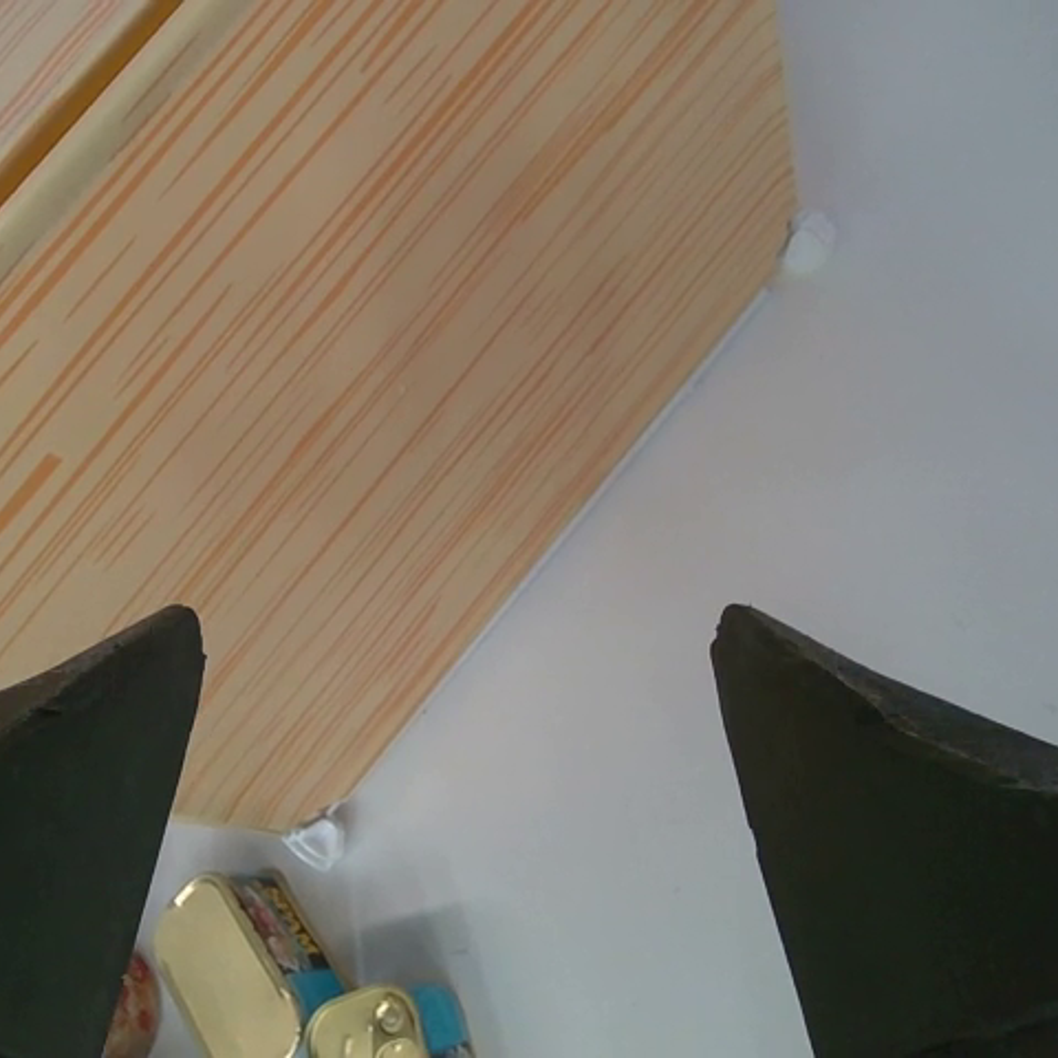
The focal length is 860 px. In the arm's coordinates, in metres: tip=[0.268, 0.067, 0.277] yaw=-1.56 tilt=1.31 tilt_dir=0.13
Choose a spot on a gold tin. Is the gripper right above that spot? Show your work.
Gold tin: pixel (373, 1023)
Going straight down, the gripper lands at: (696, 782)
Error right in the image ≈ -0.135 m
Error up in the image ≈ -0.097 m
Image right, in the arm's axes = (cos(yaw), sin(yaw)) = (cos(-1.56), sin(-1.56)) = (0.011, -1.000)
Image up, in the arm's axes = (-sin(yaw), cos(yaw)) = (1.000, 0.011)
Move = error right × image right + error up × image up = -0.135 × (0.011, -1.000) + (-0.097) × (1.000, 0.011) = (-0.098, 0.134) m
New position = tip + move = (0.268, 0.067) + (-0.098, 0.134) = (0.170, 0.201) m
Distance to move = √((-0.098)² + 0.134²) = 0.166 m
Lined up (within 0.02 m)? 0.166 ≥ 0.02, so no
